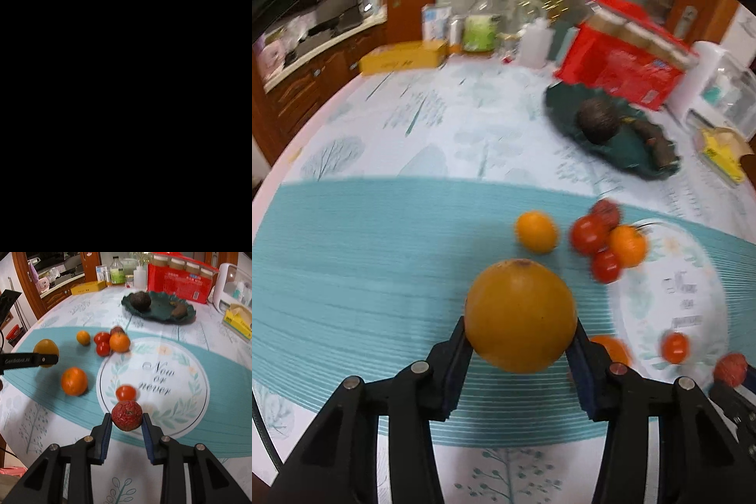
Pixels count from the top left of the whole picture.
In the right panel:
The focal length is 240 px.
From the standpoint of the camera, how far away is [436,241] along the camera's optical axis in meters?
0.191

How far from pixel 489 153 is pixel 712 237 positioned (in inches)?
13.17

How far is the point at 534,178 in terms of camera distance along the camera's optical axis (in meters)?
0.237

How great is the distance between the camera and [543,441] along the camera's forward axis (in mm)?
129

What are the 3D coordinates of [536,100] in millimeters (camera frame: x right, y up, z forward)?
(49, 244, 326)

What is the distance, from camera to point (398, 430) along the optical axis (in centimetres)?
4.6

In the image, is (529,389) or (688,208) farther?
(688,208)

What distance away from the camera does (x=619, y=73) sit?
1.114 feet

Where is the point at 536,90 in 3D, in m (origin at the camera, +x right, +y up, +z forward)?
(0.054, 0.281, 0.345)

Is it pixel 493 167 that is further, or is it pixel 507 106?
pixel 507 106

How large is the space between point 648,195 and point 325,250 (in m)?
0.364

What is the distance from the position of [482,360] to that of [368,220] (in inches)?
6.06

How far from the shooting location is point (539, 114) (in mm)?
303

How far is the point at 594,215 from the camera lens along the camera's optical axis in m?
0.205

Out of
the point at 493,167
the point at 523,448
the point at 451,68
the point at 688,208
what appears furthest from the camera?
the point at 451,68

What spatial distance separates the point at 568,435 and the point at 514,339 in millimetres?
120

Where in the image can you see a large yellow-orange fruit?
(521,307)

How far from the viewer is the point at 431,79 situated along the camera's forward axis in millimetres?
333
